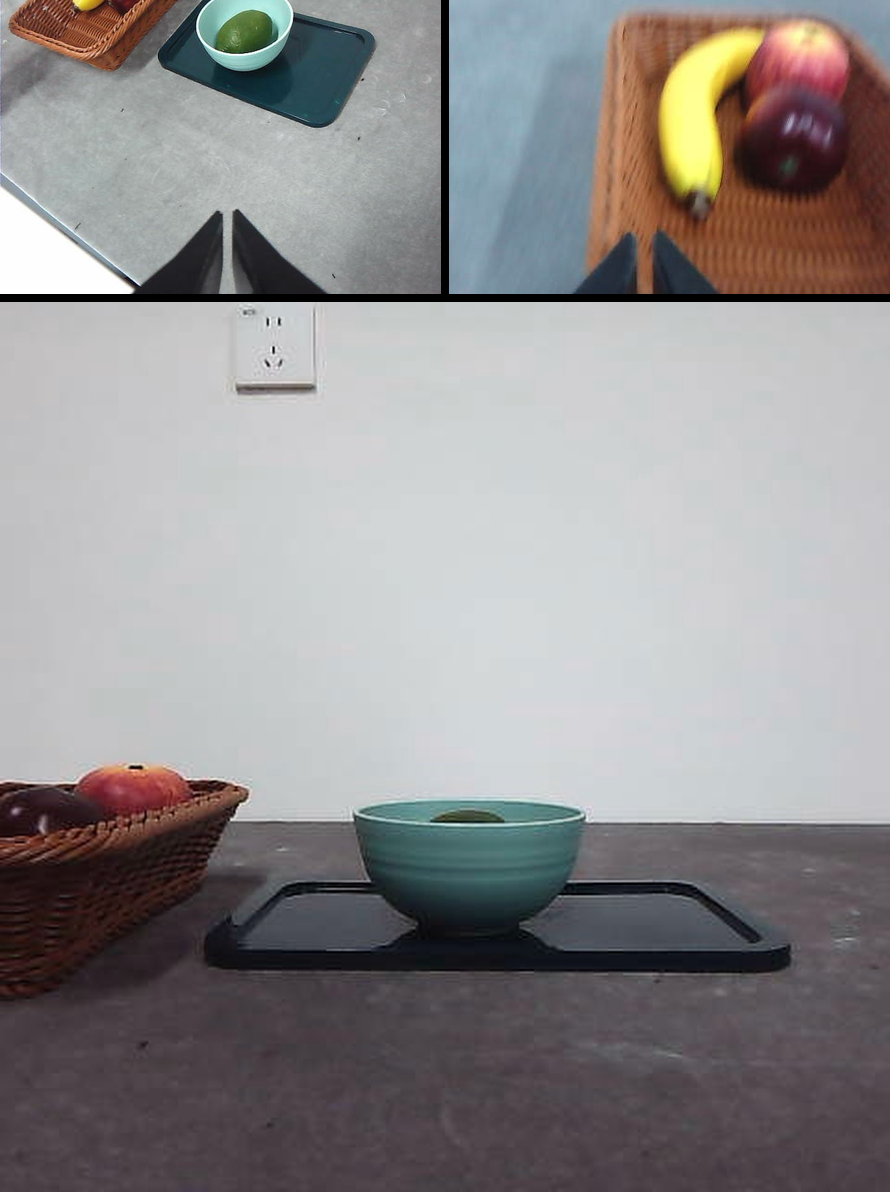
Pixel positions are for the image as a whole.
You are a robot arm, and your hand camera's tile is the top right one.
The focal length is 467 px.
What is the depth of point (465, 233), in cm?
27.3
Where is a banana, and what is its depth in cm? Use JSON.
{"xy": [692, 117], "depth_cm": 30.2}
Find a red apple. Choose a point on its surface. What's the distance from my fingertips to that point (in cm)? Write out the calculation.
Where the fingertips would meet: pixel (648, 246), depth: about 12.3 cm
Red apple: pixel (801, 57), depth: about 32.3 cm
Forward = object depth - fingertip depth = 32.3 - 12.3 = 20.0 cm
Right of the fingertips: about 10.6 cm
Down from the fingertips: about -8.2 cm
Straight-line distance = sqrt(forward^2 + right^2 + down^2) = sqrt(20.0^2 + 10.6^2 + (-8.2)^2) = 24.1 cm
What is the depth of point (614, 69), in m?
0.319
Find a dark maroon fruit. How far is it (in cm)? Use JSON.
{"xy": [792, 139], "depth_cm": 27.7}
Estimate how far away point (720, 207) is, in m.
0.296
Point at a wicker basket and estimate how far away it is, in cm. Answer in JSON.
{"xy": [618, 133], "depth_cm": 25.6}
